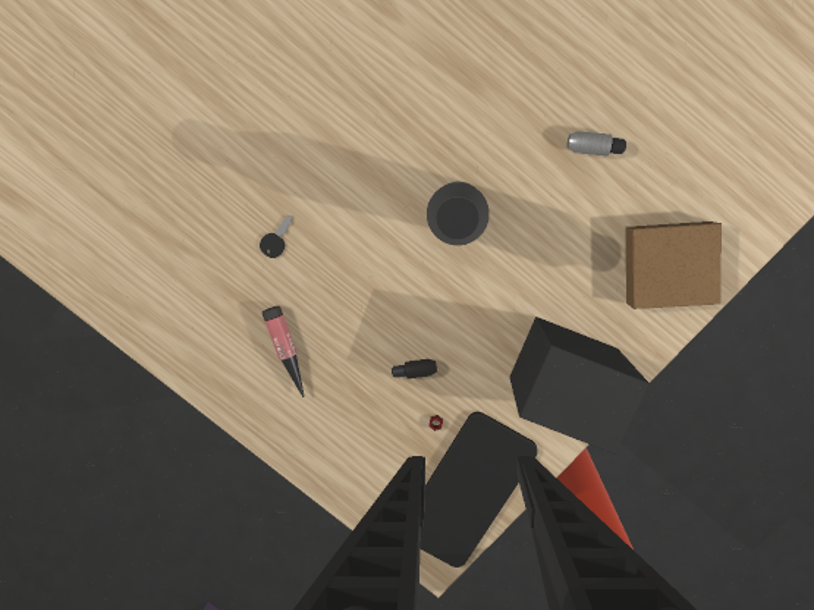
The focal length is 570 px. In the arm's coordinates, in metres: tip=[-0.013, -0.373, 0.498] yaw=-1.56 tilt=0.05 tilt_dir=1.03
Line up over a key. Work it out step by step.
Key: at (275, 239)
Spot straight below the gripper: (462, 247)
Gap right in the picture: about -0.180 m
Gap up in the picture: about 0.008 m
Picture right, in the arm's axes = (cos(yaw), sin(yaw)) = (cos(-1.56), sin(-1.56)) = (0.011, -1.000)
Picture up, in the arm's axes = (-sin(yaw), cos(yaw)) = (1.000, 0.011)
Move = gap right * picture right + gap up * picture up = -0.180 * (0.011, -1.000) + 0.008 * (1.000, 0.011) = (0.006, 0.180) m
Target = tip + move = (-0.013, -0.373) + (0.006, 0.180) = (-0.007, -0.193) m
Distance to move = sqrt(0.006^2 + 0.180^2) = 0.180 m
Lined up to begin with (within 0.02 m)? 0.180 >= 0.02, so no
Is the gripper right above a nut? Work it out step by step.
Nut: at (436, 418)
Spot straight below the gripper: (462, 247)
Gap right in the picture: about -0.025 m
Gap up in the picture: about -0.170 m
Picture right, in the arm's axes = (cos(yaw), sin(yaw)) = (cos(-1.56), sin(-1.56)) = (0.011, -1.000)
Picture up, in the arm's axes = (-sin(yaw), cos(yaw)) = (1.000, 0.011)
Move = gap right * picture right + gap up * picture up = -0.025 * (0.011, -1.000) + (-0.170) * (1.000, 0.011) = (-0.170, 0.023) m
Target = tip + move = (-0.013, -0.373) + (-0.170, 0.023) = (-0.183, -0.350) m
Distance to move = sqrt((-0.170)^2 + 0.023^2) = 0.172 m
Lined up (within 0.02 m)? 0.172 >= 0.02, so no
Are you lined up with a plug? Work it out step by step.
Plug: at (415, 368)
Spot straight below the gripper: (462, 247)
Gap right in the picture: about -0.044 m
Gap up in the picture: about -0.115 m
Picture right, in the arm's axes = (cos(yaw), sin(yaw)) = (cos(-1.56), sin(-1.56)) = (0.011, -1.000)
Picture up, in the arm's axes = (-sin(yaw), cos(yaw)) = (1.000, 0.011)
Move = gap right * picture right + gap up * picture up = -0.044 * (0.011, -1.000) + (-0.115) * (1.000, 0.011) = (-0.115, 0.043) m
Target = tip + move = (-0.013, -0.373) + (-0.115, 0.043) = (-0.128, -0.330) m
Distance to move = sqrt((-0.115)^2 + 0.043^2) = 0.123 m
Lined up (within 0.02 m)? 0.123 >= 0.02, so no
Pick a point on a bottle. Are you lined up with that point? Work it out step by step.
Bottle: at (458, 213)
Spot straight below the gripper: (462, 247)
Gap right in the picture: about -0.005 m
Gap up in the picture: about 0.042 m
Picture right, in the arm's axes = (cos(yaw), sin(yaw)) = (cos(-1.56), sin(-1.56)) = (0.011, -1.000)
Picture up, in the arm's axes = (-sin(yaw), cos(yaw)) = (1.000, 0.011)
Move = gap right * picture right + gap up * picture up = -0.005 * (0.011, -1.000) + 0.042 * (1.000, 0.011) = (0.042, 0.005) m
Target = tip + move = (-0.013, -0.373) + (0.042, 0.005) = (0.029, -0.368) m
Distance to move = sqrt(0.042^2 + 0.005^2) = 0.042 m
Lined up (within 0.02 m)? 0.042 >= 0.02, so no
